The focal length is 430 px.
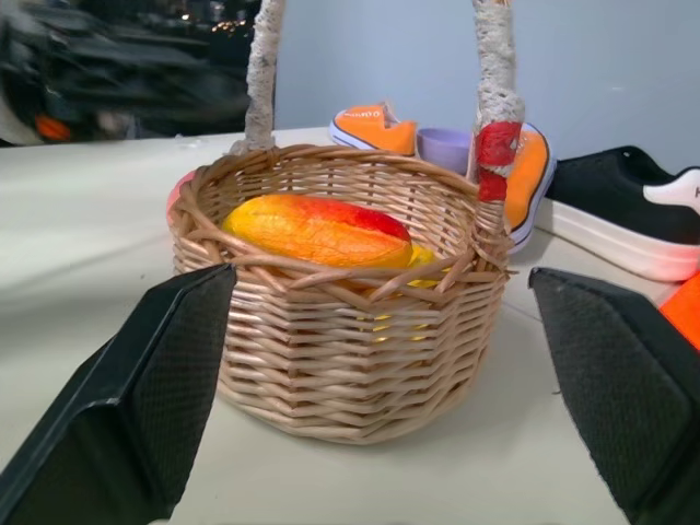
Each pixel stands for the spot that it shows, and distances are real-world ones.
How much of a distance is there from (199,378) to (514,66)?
0.17m

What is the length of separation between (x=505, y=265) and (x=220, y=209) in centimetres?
18.5

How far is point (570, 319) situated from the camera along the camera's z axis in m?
0.09

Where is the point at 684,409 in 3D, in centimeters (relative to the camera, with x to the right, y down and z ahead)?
(4.5, 2.0, 5.7)

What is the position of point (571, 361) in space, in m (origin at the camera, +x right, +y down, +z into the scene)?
(0.045, 0.020, 0.084)

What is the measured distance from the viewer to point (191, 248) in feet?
0.65

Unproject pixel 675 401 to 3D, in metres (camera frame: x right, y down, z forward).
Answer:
(0.045, 0.019, 0.058)

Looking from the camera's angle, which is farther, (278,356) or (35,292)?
(35,292)

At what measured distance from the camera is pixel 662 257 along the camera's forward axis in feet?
1.41

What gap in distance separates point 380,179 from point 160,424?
297mm

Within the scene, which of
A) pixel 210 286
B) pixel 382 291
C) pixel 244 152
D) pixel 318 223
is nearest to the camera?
pixel 210 286

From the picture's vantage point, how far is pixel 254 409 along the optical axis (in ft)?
0.71

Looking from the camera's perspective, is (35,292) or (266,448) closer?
(266,448)

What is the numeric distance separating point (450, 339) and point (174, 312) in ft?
0.51

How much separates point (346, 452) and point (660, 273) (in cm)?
39.8

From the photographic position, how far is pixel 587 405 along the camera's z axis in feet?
0.26

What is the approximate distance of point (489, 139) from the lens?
0.18m

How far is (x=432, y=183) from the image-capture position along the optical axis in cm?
31.5

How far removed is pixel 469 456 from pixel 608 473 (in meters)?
0.15

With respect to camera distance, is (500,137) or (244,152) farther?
(244,152)

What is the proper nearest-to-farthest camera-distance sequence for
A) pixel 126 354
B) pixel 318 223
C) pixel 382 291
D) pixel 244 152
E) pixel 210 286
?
1. pixel 126 354
2. pixel 210 286
3. pixel 382 291
4. pixel 318 223
5. pixel 244 152

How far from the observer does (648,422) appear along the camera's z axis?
6.3 cm

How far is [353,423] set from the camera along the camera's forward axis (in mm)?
204
